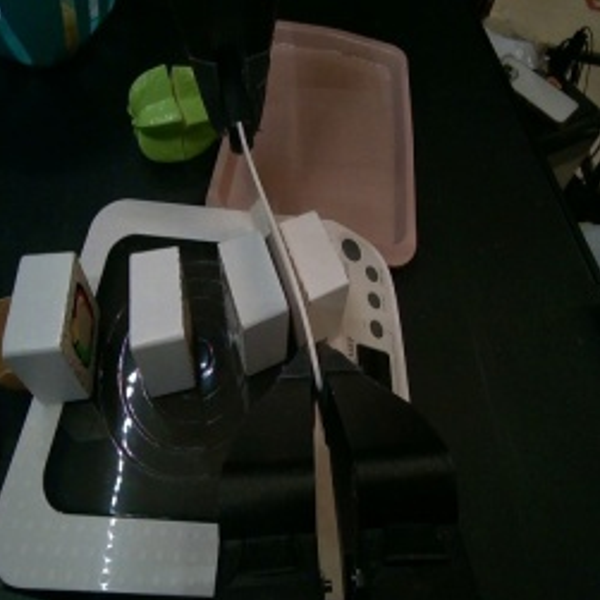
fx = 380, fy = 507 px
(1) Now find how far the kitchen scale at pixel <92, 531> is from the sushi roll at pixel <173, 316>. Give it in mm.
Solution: Approx. 73mm
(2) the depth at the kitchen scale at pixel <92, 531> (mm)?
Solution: Approx. 149mm
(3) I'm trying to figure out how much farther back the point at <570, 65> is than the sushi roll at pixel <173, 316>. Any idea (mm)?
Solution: Approx. 622mm
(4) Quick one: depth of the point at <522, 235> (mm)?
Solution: Approx. 293mm
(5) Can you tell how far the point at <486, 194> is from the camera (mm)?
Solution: Approx. 309mm
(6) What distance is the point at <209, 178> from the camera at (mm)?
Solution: Approx. 284mm
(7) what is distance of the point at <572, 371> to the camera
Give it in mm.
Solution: Approx. 243mm
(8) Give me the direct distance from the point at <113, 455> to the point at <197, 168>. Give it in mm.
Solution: Approx. 177mm
